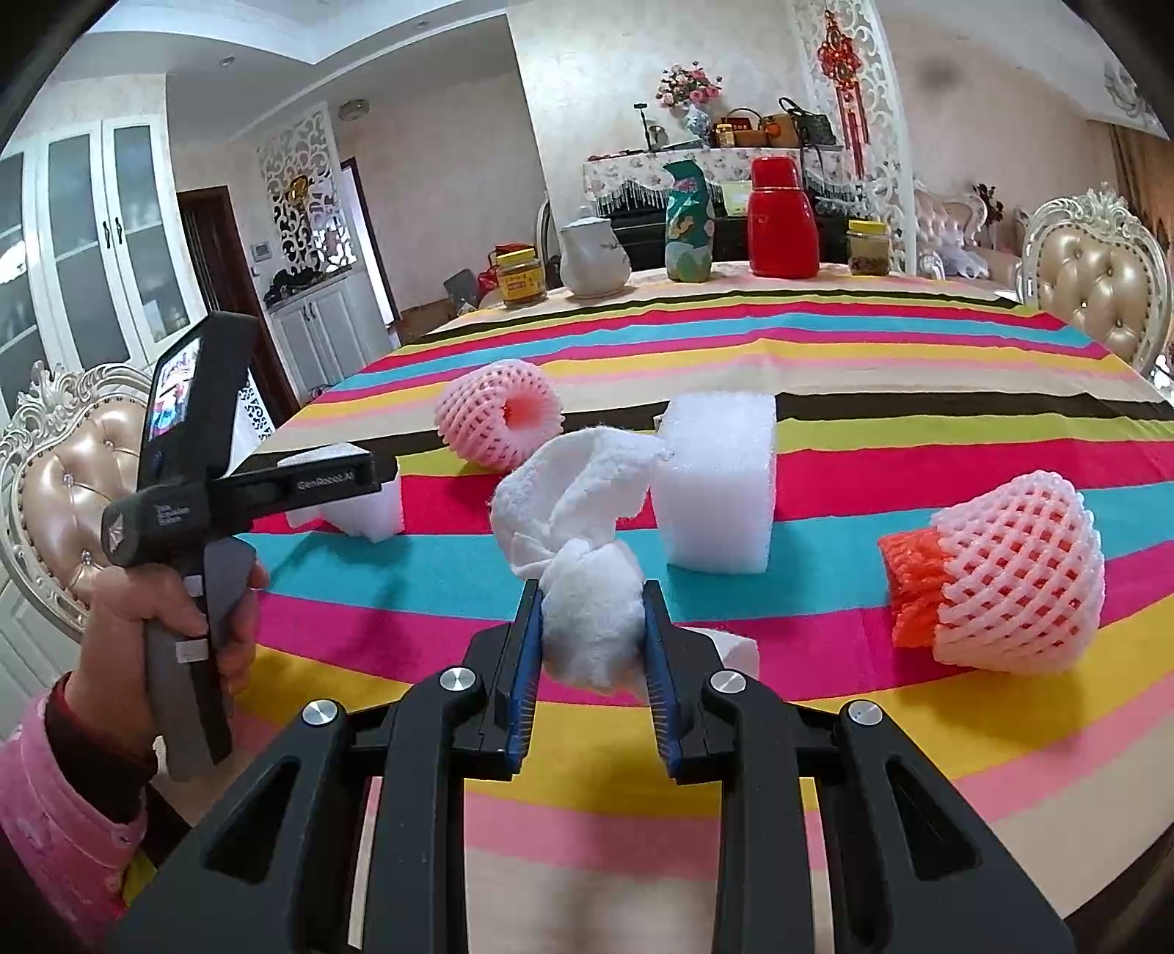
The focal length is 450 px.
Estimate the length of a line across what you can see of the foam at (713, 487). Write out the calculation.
Real size ≈ 8.6 cm
Opposite edges: (713, 392), (713, 572)
Size in the image = 572 - 392 = 180 px
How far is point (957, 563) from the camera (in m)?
0.119
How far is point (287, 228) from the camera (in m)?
2.578
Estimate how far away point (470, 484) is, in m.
0.318
